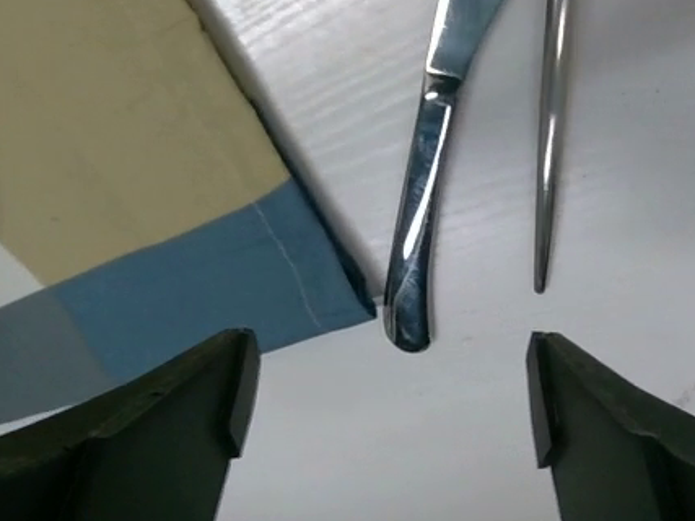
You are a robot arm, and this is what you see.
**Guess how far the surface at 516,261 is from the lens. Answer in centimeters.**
About 22.2 centimeters from the camera.

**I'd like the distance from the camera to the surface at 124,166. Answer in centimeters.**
The camera is 24.8 centimeters from the surface at 124,166.

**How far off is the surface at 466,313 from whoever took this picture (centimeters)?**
The depth is 24.2 centimeters.

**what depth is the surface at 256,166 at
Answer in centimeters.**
Around 22.9 centimeters.

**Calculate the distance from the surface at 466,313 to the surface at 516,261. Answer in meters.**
Looks like 0.032 meters.

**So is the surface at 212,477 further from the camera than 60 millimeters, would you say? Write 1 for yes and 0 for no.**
1

